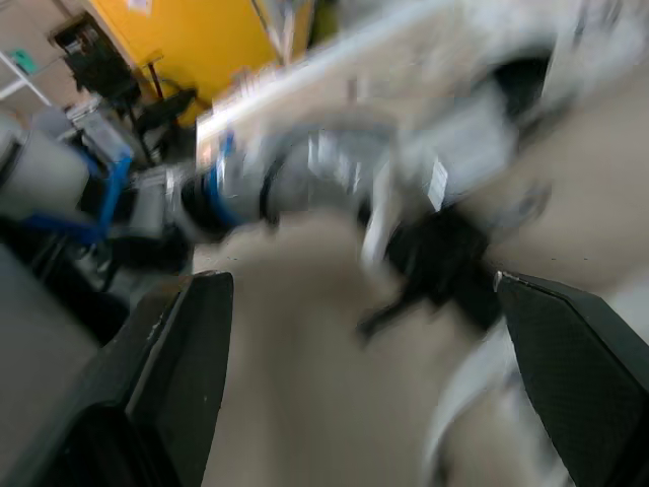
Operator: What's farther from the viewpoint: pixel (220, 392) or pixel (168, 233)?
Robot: pixel (168, 233)
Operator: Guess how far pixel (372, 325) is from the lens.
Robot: 0.211 metres
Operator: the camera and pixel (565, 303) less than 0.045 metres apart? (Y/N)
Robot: N
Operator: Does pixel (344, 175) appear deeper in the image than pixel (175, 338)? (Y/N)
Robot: Y
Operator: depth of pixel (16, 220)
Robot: 0.275 metres
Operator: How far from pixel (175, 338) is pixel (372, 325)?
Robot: 0.157 metres
